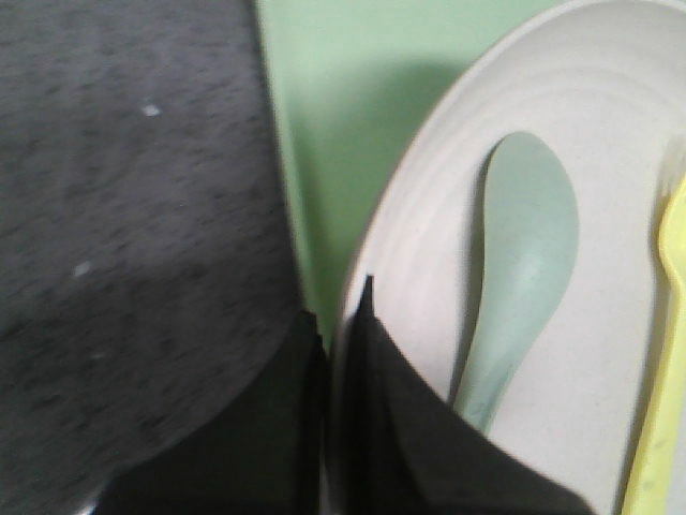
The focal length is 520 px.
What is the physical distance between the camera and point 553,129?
0.177 metres

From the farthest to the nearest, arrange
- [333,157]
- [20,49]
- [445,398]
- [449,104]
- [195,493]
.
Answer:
[333,157], [20,49], [445,398], [449,104], [195,493]

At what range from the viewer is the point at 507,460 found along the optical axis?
6.8 centimetres

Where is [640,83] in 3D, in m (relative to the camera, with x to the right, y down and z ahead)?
(0.103, -0.052, 0.184)

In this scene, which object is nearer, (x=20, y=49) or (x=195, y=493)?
(x=195, y=493)

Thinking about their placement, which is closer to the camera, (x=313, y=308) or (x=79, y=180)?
(x=79, y=180)

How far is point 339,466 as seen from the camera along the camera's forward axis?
10.8 cm

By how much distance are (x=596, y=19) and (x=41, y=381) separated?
0.662ft

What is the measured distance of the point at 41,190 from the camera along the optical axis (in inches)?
6.96

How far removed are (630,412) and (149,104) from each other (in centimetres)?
21.7

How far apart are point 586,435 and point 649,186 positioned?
0.095 metres

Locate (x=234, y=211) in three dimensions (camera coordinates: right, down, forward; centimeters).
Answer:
(-4.3, -0.8, 20.5)

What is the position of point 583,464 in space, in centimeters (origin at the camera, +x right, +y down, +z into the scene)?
(8.7, 8.3, 19.2)

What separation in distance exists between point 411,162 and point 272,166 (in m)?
0.093

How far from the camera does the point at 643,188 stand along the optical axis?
20.0cm

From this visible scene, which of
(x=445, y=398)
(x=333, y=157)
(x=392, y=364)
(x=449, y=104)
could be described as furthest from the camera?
(x=333, y=157)

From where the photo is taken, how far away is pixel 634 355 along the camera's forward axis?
0.665 feet

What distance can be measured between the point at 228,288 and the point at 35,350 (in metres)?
0.064

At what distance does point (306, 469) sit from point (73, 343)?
124 mm

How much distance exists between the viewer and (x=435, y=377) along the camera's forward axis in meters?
0.159

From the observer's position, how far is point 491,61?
0.470 ft

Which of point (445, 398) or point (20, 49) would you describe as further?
point (20, 49)

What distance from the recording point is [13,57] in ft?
0.594
